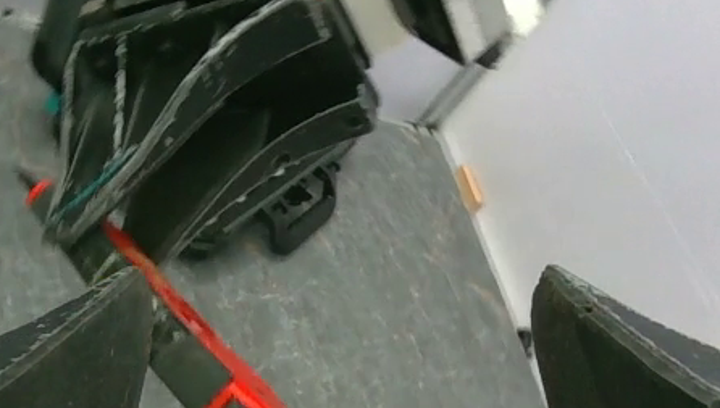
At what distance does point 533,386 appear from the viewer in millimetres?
860

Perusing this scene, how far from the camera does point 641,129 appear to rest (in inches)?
33.34

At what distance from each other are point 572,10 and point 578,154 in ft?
0.688

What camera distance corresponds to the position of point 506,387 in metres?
0.831

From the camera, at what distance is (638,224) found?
0.828 m

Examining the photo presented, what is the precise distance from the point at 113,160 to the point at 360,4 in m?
0.106

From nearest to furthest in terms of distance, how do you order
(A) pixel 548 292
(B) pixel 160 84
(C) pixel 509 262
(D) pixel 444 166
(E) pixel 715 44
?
(A) pixel 548 292 → (B) pixel 160 84 → (E) pixel 715 44 → (C) pixel 509 262 → (D) pixel 444 166

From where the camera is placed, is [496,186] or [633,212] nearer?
[633,212]

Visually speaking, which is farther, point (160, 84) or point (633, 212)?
point (633, 212)

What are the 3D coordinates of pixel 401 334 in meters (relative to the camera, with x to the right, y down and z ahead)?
(0.047, 0.148, 0.793)

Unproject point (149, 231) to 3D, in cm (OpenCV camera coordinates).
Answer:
(-7.9, 1.0, 26.0)

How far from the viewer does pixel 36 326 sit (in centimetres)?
10.6

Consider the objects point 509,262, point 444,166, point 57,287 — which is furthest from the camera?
point 444,166

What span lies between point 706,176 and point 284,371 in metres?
0.501

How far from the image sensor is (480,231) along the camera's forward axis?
1010 mm

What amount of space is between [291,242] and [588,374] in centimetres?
66.0

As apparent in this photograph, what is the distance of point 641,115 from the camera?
0.850m

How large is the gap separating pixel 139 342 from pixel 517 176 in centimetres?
90.4

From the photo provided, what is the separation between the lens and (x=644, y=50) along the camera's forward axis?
0.860 metres

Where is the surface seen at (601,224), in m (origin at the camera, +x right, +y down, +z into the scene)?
(0.300, 0.026, 0.870)

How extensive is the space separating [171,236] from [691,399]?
0.209 metres

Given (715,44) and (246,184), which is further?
(715,44)

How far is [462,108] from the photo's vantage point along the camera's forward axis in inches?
44.19
